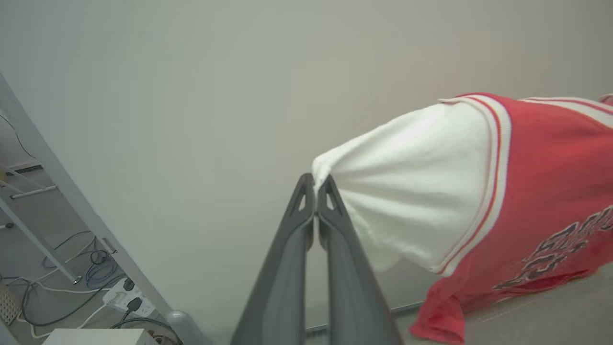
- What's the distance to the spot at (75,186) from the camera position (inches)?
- 11.9 inches
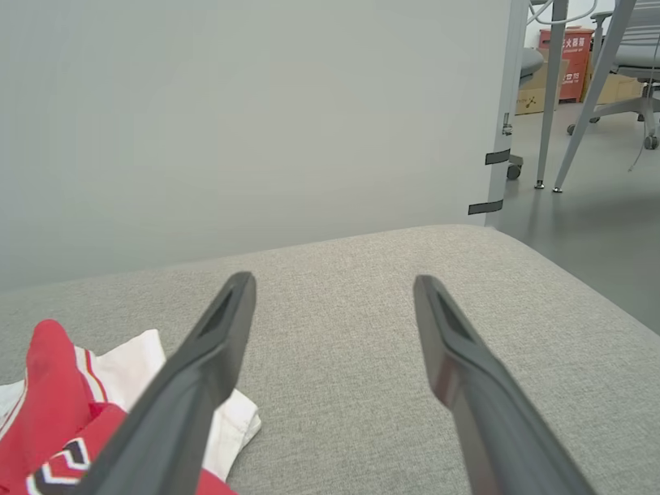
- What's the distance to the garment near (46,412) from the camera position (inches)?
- 7.5 inches
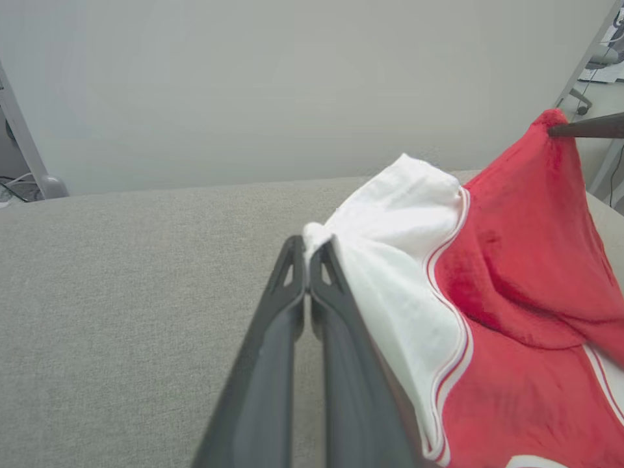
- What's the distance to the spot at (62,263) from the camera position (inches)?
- 12.7 inches
